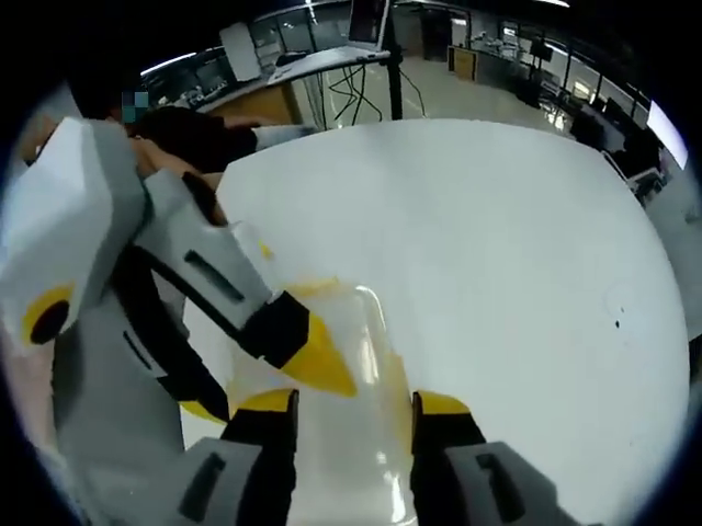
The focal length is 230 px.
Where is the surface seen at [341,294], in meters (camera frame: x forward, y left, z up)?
(0.231, 0.011, -0.013)

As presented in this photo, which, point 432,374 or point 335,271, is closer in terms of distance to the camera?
point 432,374

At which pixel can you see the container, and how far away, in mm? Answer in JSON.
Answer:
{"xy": [351, 406], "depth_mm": 181}

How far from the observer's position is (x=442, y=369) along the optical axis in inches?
7.26

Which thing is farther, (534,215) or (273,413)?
(534,215)

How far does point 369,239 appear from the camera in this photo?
25.7cm

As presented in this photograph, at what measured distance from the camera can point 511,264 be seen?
0.219 m

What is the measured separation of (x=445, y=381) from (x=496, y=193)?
0.268 metres

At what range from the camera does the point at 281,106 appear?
1278 millimetres

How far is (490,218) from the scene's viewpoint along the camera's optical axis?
0.252 metres

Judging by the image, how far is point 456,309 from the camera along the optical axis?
0.208 m

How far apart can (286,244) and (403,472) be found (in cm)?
27.4

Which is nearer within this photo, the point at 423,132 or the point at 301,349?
the point at 301,349

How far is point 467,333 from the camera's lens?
0.195m

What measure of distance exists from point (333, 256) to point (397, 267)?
7.0cm

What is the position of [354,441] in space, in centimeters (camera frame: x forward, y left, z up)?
(16.6, -0.2, -13.8)

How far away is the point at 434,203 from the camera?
273 mm

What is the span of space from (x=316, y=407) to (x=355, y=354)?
61 millimetres
